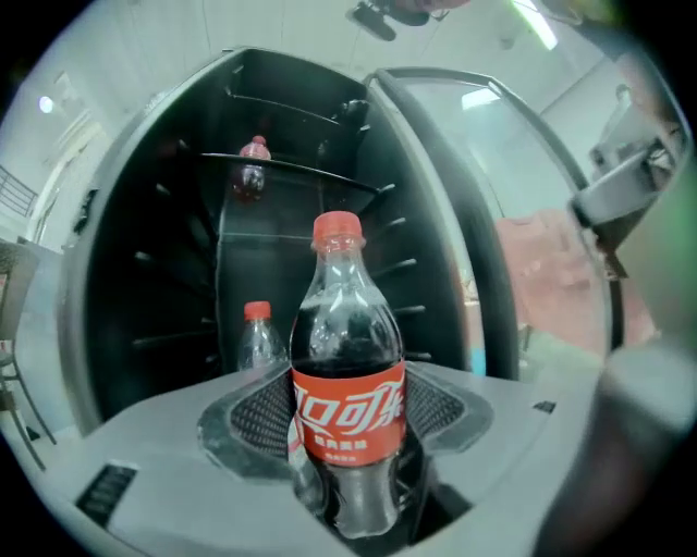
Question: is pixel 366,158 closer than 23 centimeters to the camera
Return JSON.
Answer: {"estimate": false}

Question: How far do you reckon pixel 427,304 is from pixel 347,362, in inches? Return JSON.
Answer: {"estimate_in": 7.0}

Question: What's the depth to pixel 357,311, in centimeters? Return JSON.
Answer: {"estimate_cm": 9.4}

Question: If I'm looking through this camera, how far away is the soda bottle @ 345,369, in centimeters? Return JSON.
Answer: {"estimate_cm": 8.0}

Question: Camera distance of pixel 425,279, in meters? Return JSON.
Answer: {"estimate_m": 0.222}

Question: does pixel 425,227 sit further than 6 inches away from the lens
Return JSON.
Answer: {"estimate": true}

